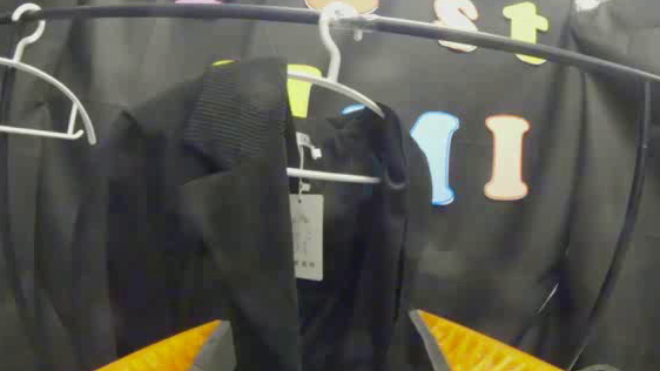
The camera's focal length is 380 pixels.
Question: What distance is the point at (610, 141) from the camera at?
A: 51.6cm B: 81.2cm C: 32.9cm
Answer: B

Question: Depth reading at the point at (154, 195)?
A: 13.2cm B: 7.2cm C: 24.5cm
Answer: C

Question: How far off is the point at (523, 179) from the point at (517, 189)?
A: 6.7cm B: 1.0cm C: 3.5cm D: 1.8cm
Answer: C

